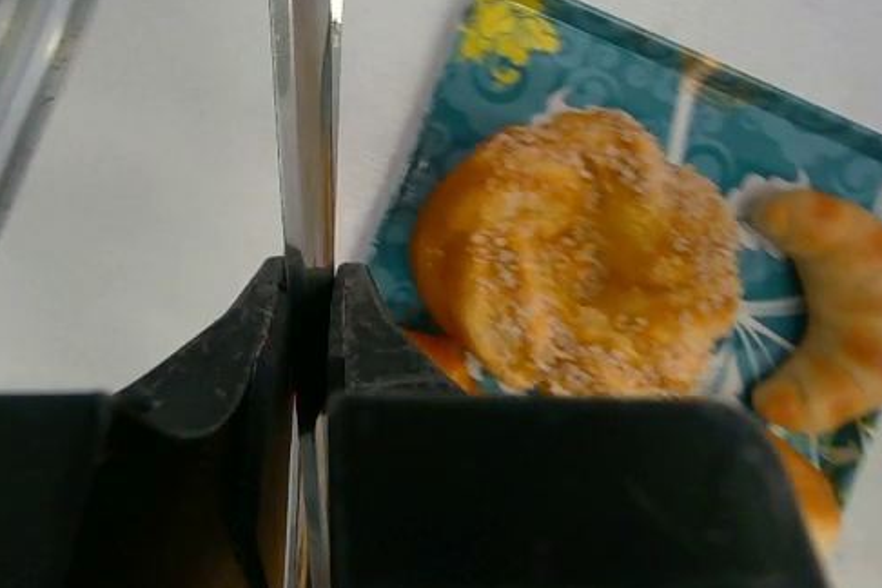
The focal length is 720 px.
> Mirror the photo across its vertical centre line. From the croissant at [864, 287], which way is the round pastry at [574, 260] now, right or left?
right
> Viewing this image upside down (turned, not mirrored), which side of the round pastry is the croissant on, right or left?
left
